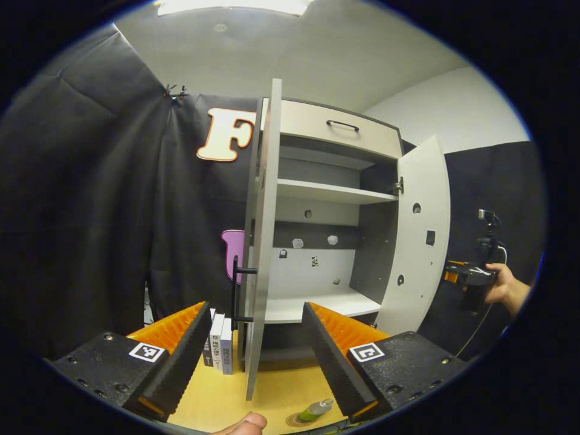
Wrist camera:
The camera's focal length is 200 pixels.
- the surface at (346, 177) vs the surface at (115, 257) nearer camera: the surface at (115, 257)
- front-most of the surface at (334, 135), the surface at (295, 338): the surface at (334, 135)
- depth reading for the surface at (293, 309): 57.7 cm
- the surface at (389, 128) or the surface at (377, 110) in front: the surface at (389, 128)
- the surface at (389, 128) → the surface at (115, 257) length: 106.3 cm
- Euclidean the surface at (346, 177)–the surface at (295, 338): 79.0 cm
